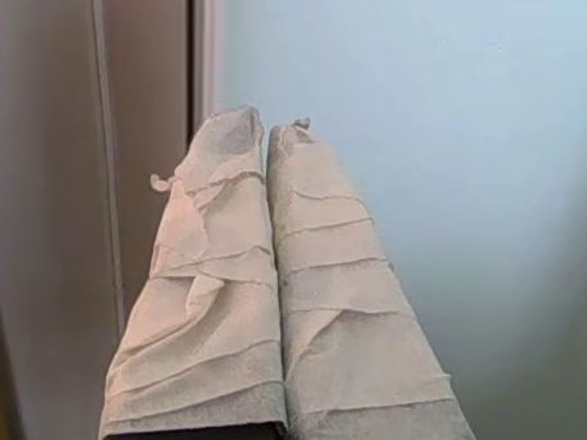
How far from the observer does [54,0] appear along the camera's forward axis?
453 millimetres

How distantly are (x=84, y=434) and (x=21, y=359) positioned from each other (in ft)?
0.30

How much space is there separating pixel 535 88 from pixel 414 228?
4.95 inches

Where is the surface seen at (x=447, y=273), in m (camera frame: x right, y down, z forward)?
(0.103, 0.037, 0.623)

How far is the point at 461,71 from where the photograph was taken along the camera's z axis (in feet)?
1.68

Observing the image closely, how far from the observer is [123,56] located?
482 millimetres

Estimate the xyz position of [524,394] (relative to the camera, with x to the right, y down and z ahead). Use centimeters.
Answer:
(17.7, 13.7, 71.7)

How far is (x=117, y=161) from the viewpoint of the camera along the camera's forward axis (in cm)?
52.9

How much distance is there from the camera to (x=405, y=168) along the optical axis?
1.843 feet

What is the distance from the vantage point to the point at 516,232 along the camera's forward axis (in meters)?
0.60

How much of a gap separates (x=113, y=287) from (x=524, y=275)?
28.5 centimetres

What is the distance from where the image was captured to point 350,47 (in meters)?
0.50

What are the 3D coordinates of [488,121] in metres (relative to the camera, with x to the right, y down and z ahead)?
(0.114, -0.060, 0.538)

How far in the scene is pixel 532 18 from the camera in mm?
491

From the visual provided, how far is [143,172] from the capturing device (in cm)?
53.4

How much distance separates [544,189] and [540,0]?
13.6 cm
